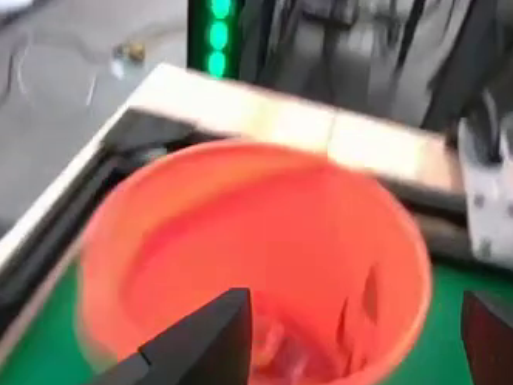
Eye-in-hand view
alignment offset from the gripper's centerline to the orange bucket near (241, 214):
0.055 m left, then 0.036 m down
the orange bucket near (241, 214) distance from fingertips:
0.190 m
